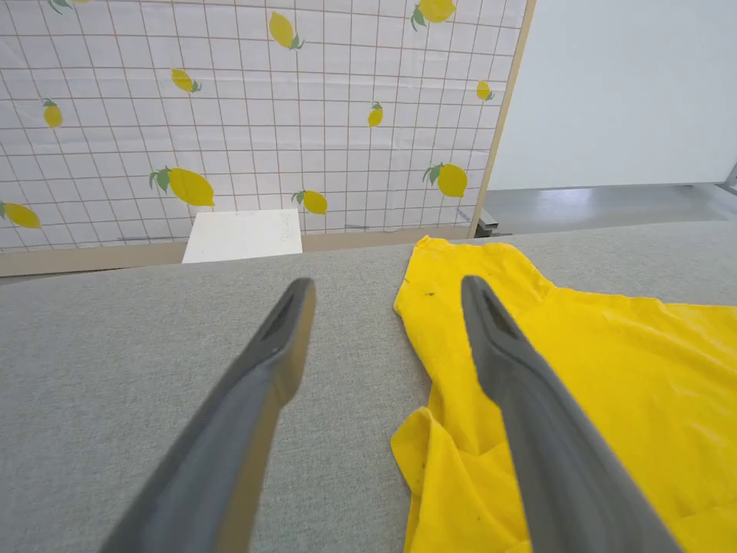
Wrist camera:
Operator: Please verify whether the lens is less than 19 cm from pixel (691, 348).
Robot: No
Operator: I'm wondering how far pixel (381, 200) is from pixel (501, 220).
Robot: 47.0 cm
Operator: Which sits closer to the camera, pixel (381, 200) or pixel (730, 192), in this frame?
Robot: Pixel (381, 200)
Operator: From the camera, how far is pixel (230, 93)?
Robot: 68.2 cm
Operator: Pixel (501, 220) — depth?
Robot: 116.0 cm
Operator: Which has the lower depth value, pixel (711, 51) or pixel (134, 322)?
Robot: Pixel (134, 322)
